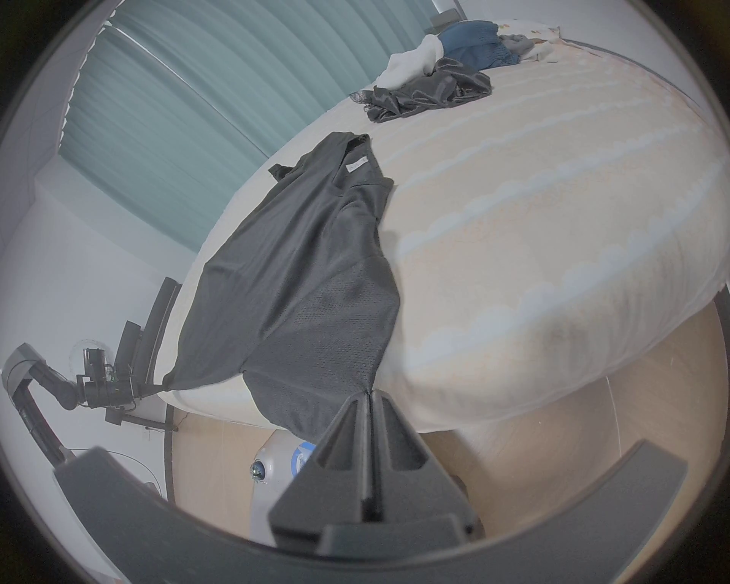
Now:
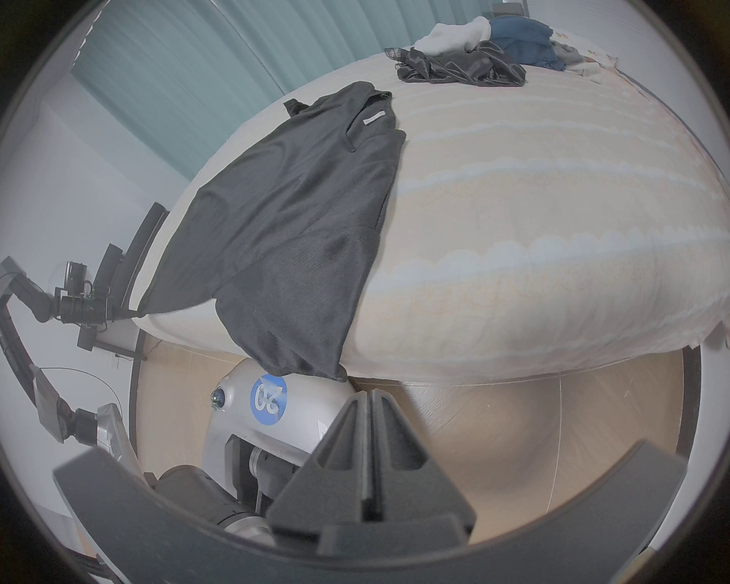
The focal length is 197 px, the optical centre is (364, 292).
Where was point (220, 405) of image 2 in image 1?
[261, 477]
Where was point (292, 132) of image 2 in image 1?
[282, 196]
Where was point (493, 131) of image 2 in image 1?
[483, 154]
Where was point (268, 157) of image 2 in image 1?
[265, 226]
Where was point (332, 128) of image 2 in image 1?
[320, 187]
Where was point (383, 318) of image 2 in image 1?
[422, 396]
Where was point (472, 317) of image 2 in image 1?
[515, 376]
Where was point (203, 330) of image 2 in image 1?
[234, 408]
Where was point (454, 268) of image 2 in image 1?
[487, 329]
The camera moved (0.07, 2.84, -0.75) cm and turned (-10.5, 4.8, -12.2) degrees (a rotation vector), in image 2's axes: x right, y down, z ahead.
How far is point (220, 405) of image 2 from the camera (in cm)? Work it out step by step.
Same point in image 1: (261, 477)
Lens distortion: too large to triangulate
Depth ≈ 33.7 cm
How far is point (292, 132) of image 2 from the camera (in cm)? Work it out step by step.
Same point in image 1: (282, 196)
Lens distortion: too large to triangulate
Depth ≈ 30.3 cm
